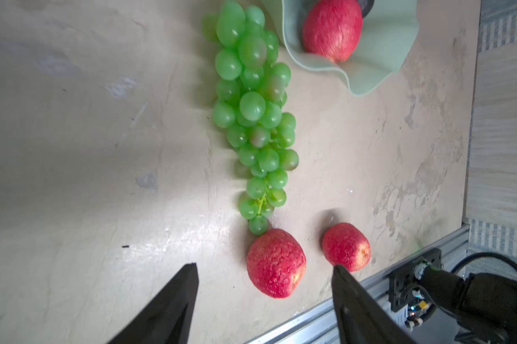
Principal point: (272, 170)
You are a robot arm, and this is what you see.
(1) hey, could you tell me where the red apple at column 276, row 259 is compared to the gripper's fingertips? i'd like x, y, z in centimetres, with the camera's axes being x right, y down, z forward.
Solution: 1.2, 2.5, 7.4
